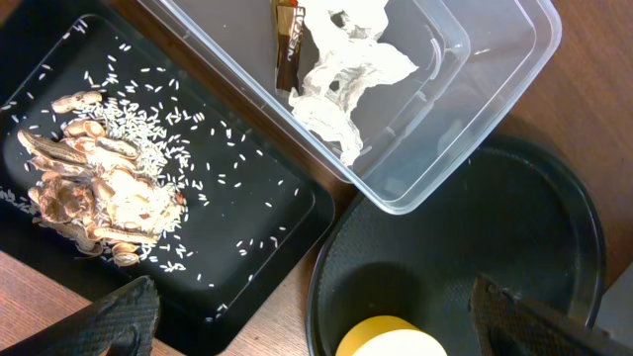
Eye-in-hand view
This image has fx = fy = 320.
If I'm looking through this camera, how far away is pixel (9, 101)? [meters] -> That's 0.251 m.
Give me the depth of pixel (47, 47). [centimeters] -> That's 25.0 cm.
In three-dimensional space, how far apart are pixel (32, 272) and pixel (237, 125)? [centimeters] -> ~21.6 cm
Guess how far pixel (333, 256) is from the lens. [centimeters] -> Pixel (333, 256) sits about 32.6 cm away.
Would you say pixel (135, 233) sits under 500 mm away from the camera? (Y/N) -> Y
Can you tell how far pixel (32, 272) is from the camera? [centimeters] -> About 27.2 cm.
